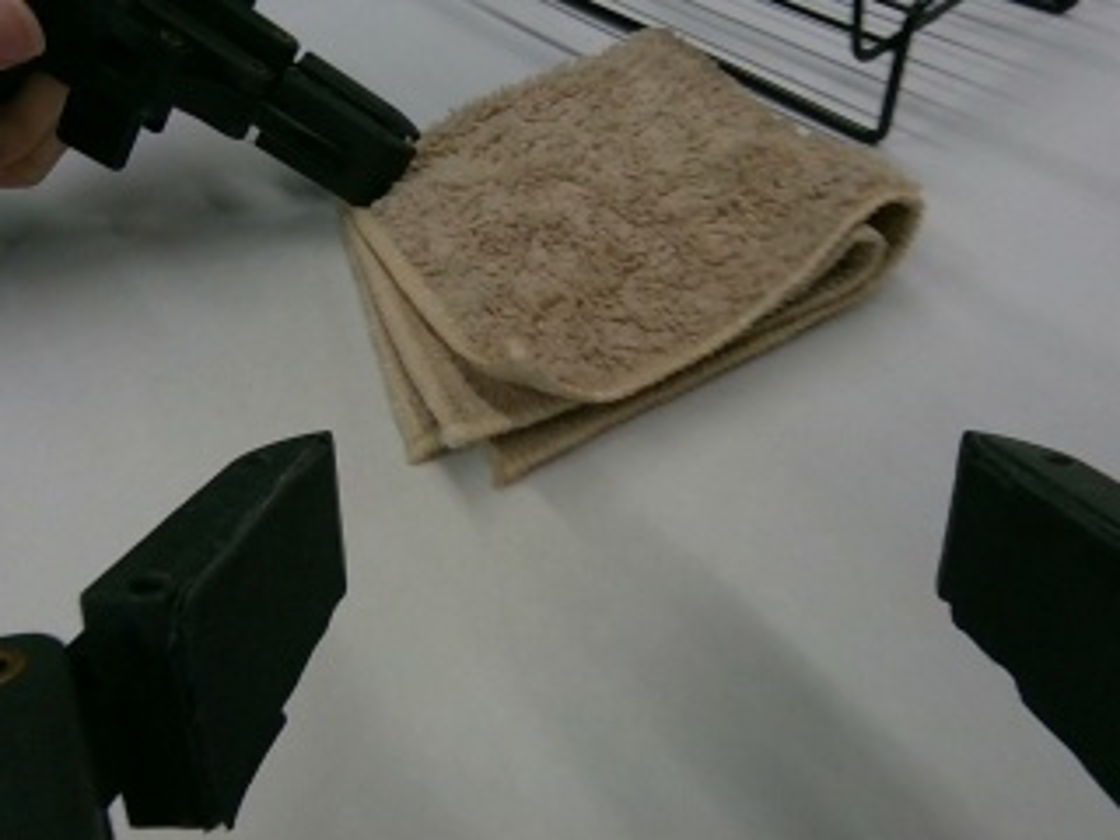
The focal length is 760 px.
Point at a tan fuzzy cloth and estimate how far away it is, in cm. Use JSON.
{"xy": [621, 229], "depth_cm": 19.7}
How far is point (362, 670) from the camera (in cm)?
15.0
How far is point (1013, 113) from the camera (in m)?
0.24
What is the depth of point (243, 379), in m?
0.20
